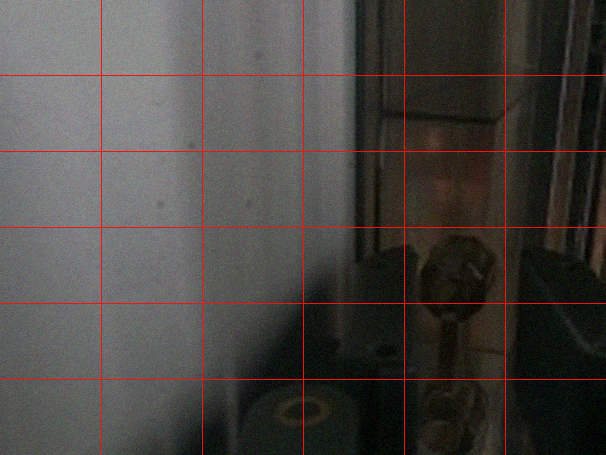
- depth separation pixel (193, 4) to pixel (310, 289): 24 mm
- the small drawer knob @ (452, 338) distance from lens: 90 mm
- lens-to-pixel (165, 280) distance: 66 mm
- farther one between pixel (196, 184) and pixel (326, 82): pixel (326, 82)
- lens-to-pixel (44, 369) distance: 52 mm
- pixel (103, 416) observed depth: 59 mm
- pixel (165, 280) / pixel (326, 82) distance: 43 mm
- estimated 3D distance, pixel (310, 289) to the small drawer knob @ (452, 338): 21 mm
